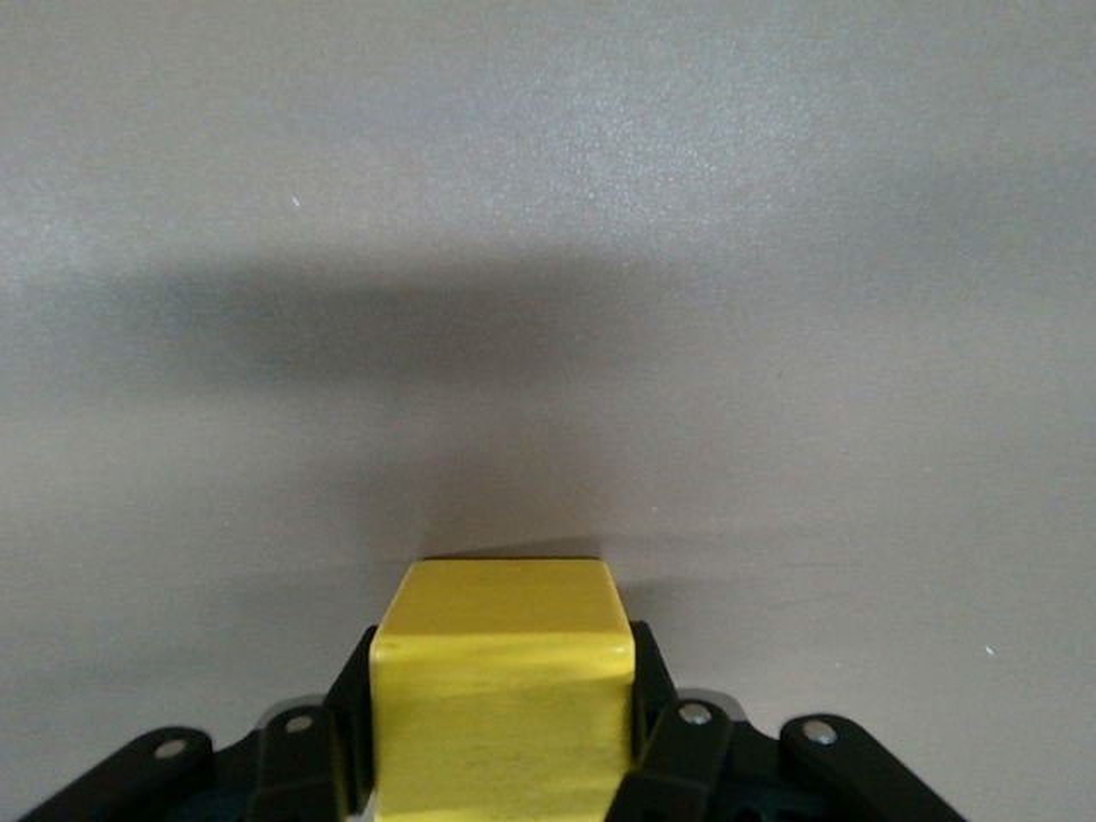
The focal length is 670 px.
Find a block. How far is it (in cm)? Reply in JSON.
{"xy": [500, 658], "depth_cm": 12.3}
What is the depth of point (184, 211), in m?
0.14
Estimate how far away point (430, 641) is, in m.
0.12
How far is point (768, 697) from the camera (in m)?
0.18
